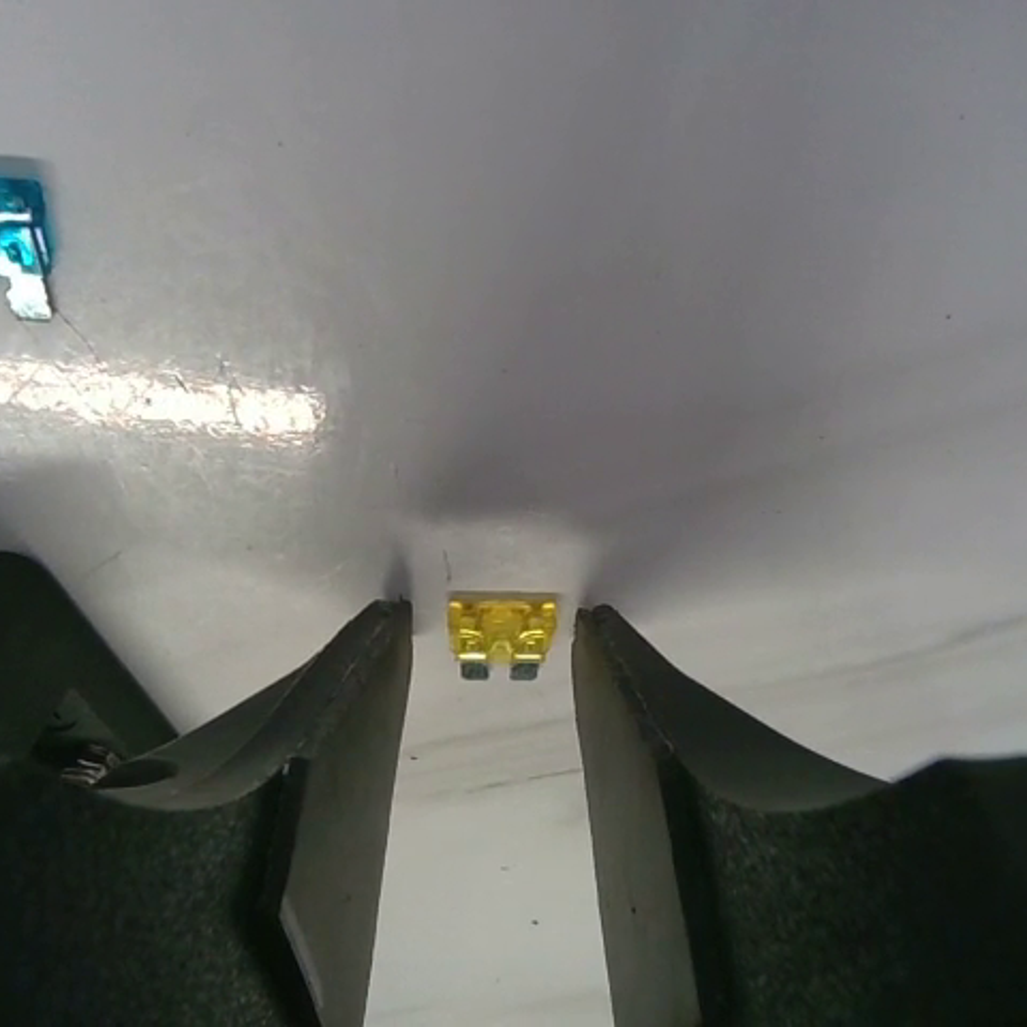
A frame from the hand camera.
> width of the yellow fuse? (Unit: m)
0.02 metres
> Checking: how far is the yellow fuse from my camera right now? (Unit: m)
0.15 metres
